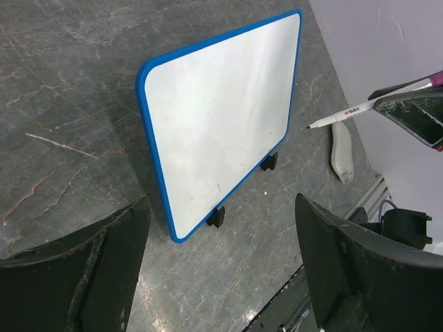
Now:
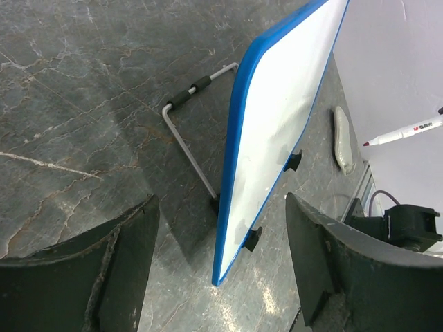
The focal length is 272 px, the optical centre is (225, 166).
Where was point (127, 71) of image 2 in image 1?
[121, 89]
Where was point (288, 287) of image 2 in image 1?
[264, 271]
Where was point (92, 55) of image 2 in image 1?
[97, 80]
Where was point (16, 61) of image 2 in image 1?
[49, 84]
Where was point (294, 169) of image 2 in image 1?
[272, 169]
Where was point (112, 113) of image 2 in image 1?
[108, 116]
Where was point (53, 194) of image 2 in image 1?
[64, 163]
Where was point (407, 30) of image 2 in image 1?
[404, 47]
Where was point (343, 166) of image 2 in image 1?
[341, 174]
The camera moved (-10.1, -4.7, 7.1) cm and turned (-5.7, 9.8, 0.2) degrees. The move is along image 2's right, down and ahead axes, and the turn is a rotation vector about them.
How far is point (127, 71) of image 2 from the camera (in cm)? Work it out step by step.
Same point in image 1: (121, 89)
Lens distortion: small
With the camera's turn undone = (121, 89) rotated by (5.7, -9.8, -0.2) degrees = (58, 51)
Disparity in x = 58 - 127 = -69 px
Pixels from centre = 58 - 225 = -167 px
Depth = (focal length * move right - pixels from centre * move ahead) / disparity = (272 * (-10.1) - (-167) * 7.1) / (-69) = (-2747.2 - (-1185.7)) / (-69) = -1561.5 / (-69) = 22.6 cm
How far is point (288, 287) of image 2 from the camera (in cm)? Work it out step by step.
Same point in image 1: (264, 271)
Lens distortion: small
With the camera's turn undone = (264, 271) rotated by (5.7, -9.8, -0.2) degrees = (217, 240)
Disparity in x = 217 - 288 = -71 px
Pixels from centre = 217 - 225 = -8 px
Depth = (focal length * move right - pixels from centre * move ahead) / disparity = (272 * (-10.1) - (-8) * 7.1) / (-71) = (-2747.2 - (-56.8)) / (-71) = -2690.4 / (-71) = 37.9 cm
